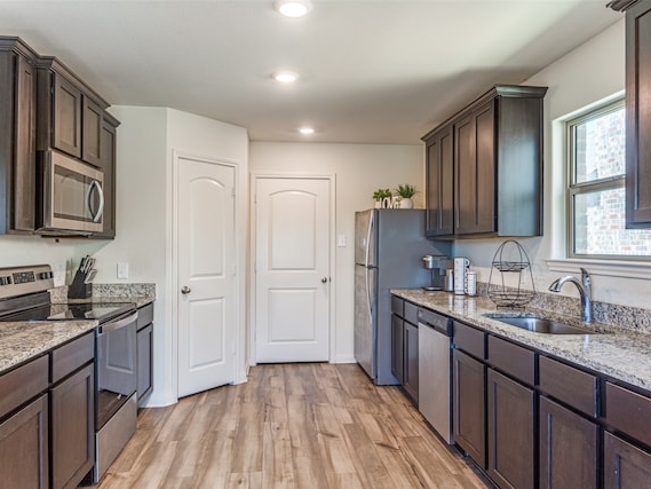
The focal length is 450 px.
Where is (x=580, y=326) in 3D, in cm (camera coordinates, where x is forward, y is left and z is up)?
(225, -127, -41)

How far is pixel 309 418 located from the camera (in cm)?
332

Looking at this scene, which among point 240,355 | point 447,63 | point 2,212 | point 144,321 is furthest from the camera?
point 240,355

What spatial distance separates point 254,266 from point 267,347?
0.88m

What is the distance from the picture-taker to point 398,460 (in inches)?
105

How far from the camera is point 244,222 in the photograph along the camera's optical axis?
424 centimetres

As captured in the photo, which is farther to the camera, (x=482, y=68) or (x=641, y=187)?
(x=482, y=68)

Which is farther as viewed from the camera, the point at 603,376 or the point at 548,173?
the point at 548,173

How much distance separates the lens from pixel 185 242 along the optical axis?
3754 millimetres

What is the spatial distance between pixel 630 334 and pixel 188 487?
2.28 m

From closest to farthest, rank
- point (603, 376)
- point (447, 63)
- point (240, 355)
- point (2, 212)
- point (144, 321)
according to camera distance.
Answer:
point (603, 376)
point (2, 212)
point (447, 63)
point (144, 321)
point (240, 355)

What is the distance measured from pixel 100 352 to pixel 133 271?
1.23 meters

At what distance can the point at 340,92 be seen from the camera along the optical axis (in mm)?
3251

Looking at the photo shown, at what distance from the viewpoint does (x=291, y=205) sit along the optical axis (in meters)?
4.87

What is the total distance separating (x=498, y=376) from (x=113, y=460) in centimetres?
221

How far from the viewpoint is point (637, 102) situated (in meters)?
1.73

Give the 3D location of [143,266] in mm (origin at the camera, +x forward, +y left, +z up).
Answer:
(3588, 1441, -172)

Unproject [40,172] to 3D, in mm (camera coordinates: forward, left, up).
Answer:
(2332, 1465, 371)

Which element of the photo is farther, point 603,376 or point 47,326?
point 47,326

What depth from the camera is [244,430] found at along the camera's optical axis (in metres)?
3.11

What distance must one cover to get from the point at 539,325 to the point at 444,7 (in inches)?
67.9

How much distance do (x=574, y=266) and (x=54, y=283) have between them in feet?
10.9

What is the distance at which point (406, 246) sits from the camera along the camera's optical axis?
4118 millimetres
